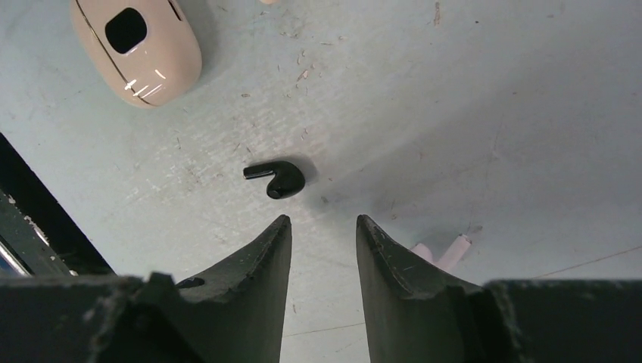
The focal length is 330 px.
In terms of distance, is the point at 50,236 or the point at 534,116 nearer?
the point at 534,116

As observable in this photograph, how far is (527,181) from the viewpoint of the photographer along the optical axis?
13.0 centimetres

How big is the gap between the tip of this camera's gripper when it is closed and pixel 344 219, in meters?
0.014

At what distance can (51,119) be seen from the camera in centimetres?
18.2

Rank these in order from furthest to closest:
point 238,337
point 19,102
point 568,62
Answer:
point 19,102 → point 568,62 → point 238,337

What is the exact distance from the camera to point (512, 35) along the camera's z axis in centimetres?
11.2

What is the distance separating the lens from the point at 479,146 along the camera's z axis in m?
0.129

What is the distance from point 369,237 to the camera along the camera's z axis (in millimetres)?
110

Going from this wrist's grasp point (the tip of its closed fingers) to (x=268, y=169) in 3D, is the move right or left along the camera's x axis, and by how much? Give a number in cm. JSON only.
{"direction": "left", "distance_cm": 2.5}

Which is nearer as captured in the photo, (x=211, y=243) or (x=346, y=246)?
(x=346, y=246)

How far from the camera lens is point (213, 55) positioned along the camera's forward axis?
14.3 centimetres

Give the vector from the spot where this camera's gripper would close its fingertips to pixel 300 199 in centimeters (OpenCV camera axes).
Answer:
(-1.1, -0.9, 1.1)

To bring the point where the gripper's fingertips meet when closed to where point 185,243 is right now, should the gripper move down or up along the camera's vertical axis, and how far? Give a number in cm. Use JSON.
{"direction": "down", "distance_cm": 1.9}

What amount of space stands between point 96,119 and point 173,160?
1.93 inches

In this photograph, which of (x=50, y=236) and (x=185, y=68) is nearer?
(x=185, y=68)

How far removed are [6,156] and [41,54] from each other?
84 millimetres

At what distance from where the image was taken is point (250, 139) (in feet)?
0.506

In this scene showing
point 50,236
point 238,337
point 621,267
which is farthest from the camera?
point 50,236

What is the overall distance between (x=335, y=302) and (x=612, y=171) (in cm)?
13.7

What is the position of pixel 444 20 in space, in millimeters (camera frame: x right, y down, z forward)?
(43, -58, 116)

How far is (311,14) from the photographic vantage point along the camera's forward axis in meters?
0.126

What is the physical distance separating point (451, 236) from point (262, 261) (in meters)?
0.094

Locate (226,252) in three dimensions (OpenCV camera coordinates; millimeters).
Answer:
(-56, 40, 187)

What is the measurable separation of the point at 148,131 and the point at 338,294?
13.3cm

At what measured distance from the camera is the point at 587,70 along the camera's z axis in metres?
0.111

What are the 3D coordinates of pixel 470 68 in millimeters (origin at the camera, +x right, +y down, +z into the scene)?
(54, -42, 120)

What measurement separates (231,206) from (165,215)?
0.150 feet
